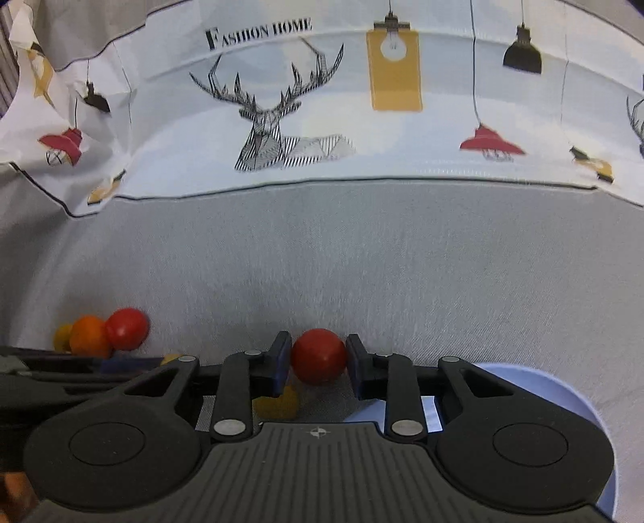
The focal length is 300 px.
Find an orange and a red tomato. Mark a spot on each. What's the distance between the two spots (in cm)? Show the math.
Orange: pixel (88, 340), depth ≈ 16.4 cm
Red tomato: pixel (318, 355), depth ≈ 12.6 cm
Offset across the image ≈ 16.7 cm
Depth offset = 16.4 - 12.6 = 3.8 cm
Total distance = sqrt(offset across the image^2 + depth offset^2) = sqrt(16.7^2 + 3.8^2) = 17.1 cm
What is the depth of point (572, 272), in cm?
17.3
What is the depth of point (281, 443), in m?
0.054
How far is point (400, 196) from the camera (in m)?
0.236
